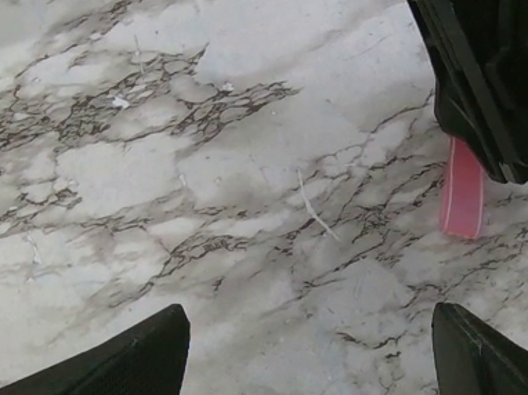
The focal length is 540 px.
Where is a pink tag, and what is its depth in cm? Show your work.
Pixel: (465, 176)
Endpoints: (444, 186), (483, 190)
Apparent size = sqrt((483 - 444)^2 + (190 - 186)^2) = 39 px
Physical size: about 1.9 cm
Depth = focal length * physical size / apparent size = 540 * 1.9 / 39 = 26.3 cm
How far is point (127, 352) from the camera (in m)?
0.105
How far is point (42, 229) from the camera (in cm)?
25.0
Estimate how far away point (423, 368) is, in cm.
24.0
